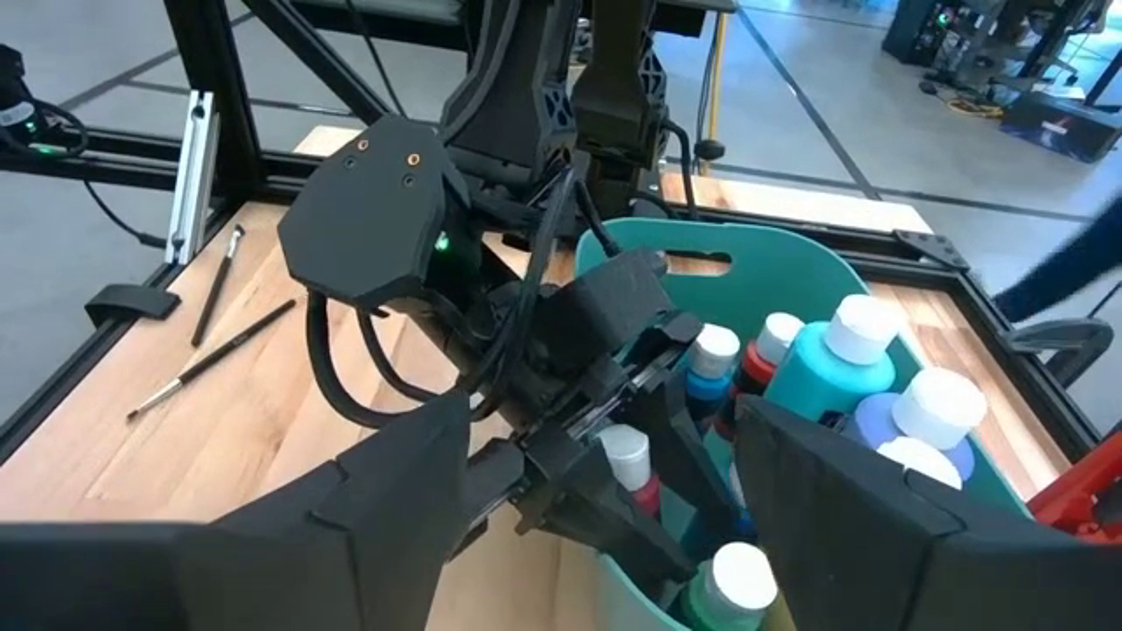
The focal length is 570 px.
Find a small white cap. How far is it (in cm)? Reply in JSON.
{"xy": [624, 440], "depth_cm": 26.8}
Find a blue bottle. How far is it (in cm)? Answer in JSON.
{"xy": [835, 370], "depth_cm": 27.1}
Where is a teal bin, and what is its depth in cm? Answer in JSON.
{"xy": [789, 277], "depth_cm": 41.4}
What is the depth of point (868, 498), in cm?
6.7
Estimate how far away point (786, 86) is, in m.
3.59
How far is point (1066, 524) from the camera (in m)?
0.28
